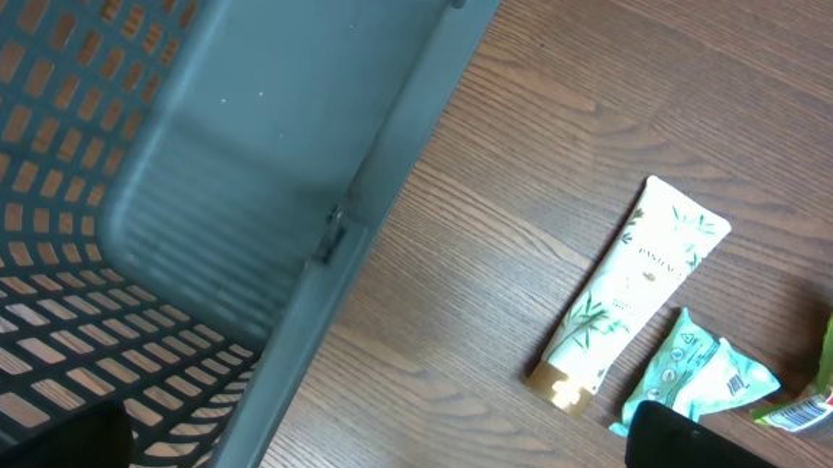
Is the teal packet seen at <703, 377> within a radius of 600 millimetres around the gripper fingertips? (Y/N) Y
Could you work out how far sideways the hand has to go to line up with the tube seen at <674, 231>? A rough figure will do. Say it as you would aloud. Two hundred fifty-three millimetres to the right
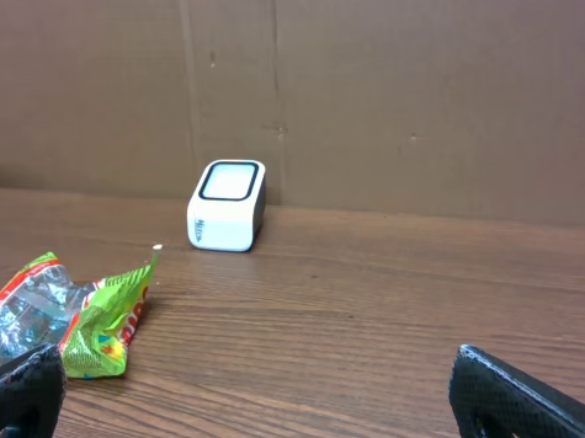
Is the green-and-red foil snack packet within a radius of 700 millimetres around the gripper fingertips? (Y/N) Y
